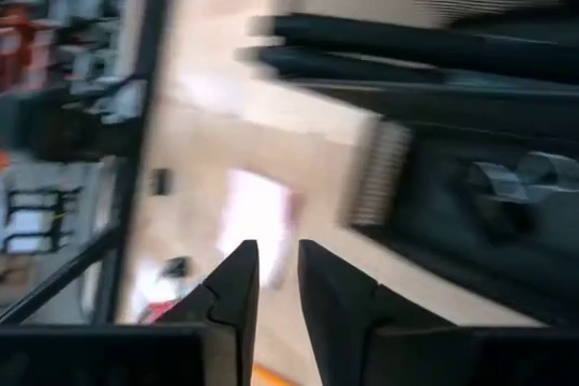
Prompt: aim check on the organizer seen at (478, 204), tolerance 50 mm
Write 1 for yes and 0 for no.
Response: 0

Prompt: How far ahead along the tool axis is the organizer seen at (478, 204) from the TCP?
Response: 4.3 cm

